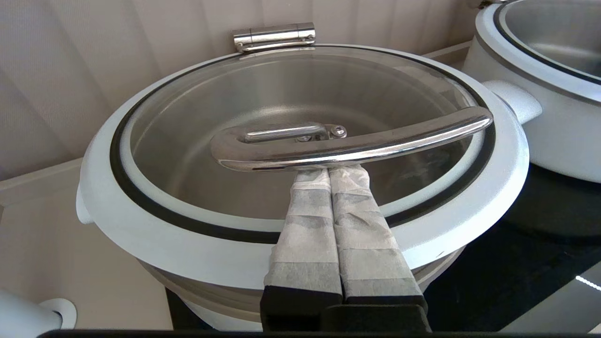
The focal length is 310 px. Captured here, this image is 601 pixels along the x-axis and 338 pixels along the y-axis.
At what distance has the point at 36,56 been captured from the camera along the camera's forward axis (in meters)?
0.355

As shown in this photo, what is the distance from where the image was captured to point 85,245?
0.356 m

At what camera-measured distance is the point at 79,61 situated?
37.5 cm

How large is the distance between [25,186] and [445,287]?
1.713 feet

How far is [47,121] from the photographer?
0.400m

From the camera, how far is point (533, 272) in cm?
32.1

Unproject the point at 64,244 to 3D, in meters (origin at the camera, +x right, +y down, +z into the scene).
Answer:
(-0.281, 0.084, 0.359)

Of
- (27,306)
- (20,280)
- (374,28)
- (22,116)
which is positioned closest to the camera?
(27,306)

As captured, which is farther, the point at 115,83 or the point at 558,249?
the point at 115,83

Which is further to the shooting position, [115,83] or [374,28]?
[374,28]

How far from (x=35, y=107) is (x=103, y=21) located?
14.3 centimetres

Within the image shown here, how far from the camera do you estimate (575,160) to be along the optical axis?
36.9cm

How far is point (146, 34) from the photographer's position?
388mm

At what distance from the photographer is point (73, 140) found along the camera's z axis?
0.428 m

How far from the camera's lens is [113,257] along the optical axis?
340 millimetres

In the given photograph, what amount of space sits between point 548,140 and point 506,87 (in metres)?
0.084

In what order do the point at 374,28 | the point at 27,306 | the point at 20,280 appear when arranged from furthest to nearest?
the point at 374,28 > the point at 20,280 > the point at 27,306

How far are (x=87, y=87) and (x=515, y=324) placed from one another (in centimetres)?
55.9

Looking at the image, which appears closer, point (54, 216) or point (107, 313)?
point (107, 313)

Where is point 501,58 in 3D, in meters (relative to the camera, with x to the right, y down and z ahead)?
(0.246, -0.141, 0.371)

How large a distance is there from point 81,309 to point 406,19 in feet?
2.046

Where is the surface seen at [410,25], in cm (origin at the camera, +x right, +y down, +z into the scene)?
(19.7, -26.7, 54.8)

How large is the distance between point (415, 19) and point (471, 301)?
1.552 feet
